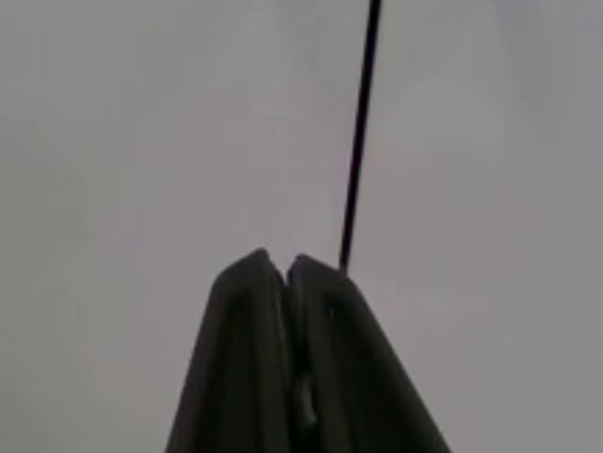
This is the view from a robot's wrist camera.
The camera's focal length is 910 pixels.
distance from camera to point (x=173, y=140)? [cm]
39.0
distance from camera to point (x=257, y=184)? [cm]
40.6
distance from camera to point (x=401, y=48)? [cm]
36.0
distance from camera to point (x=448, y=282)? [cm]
44.3
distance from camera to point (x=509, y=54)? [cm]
36.2
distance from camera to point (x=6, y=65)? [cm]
36.6
